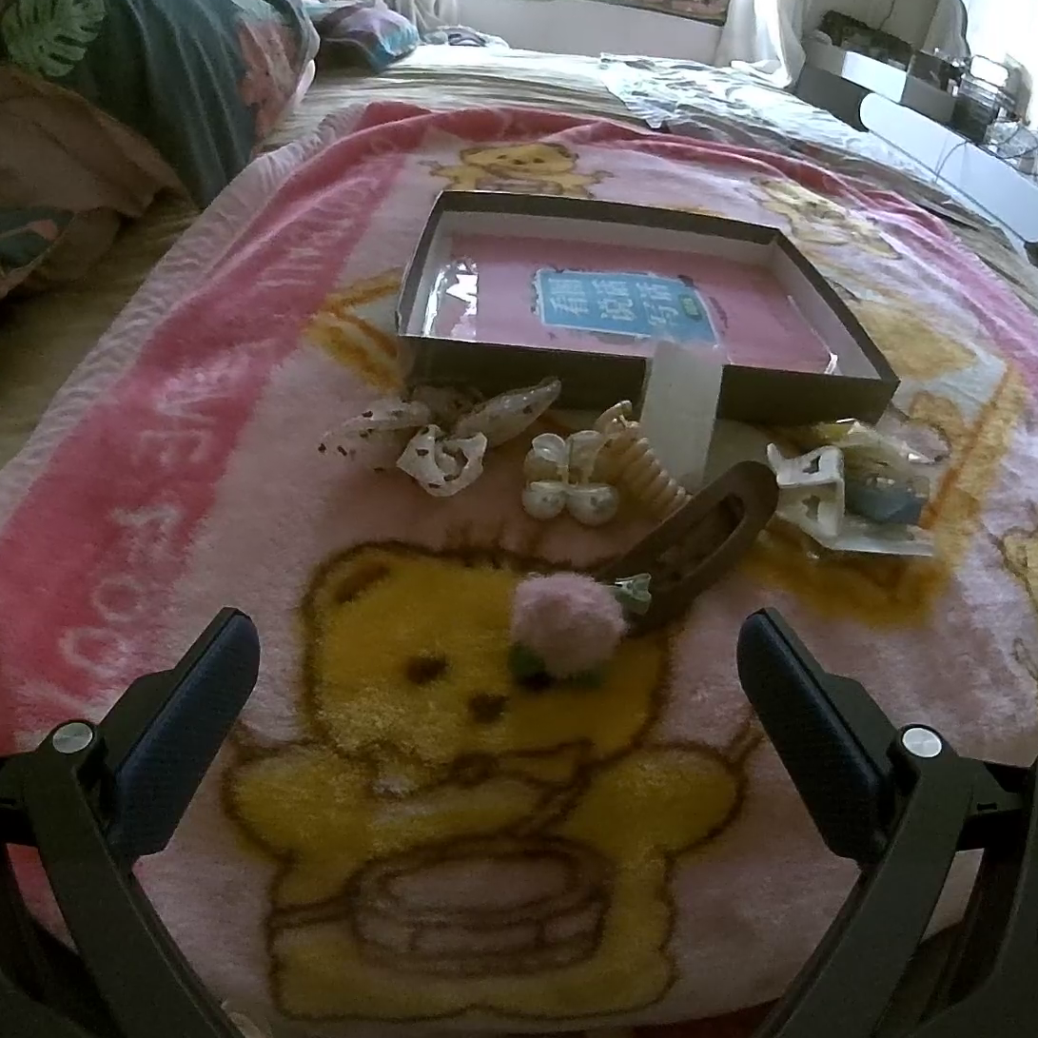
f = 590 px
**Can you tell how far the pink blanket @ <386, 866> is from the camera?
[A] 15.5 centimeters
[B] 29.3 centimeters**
A

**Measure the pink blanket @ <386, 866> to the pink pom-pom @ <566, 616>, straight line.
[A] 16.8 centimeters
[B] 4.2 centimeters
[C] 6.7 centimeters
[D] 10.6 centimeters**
D

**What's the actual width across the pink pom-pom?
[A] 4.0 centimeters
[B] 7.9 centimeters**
A

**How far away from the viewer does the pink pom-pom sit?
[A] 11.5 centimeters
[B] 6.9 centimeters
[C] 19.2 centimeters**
C

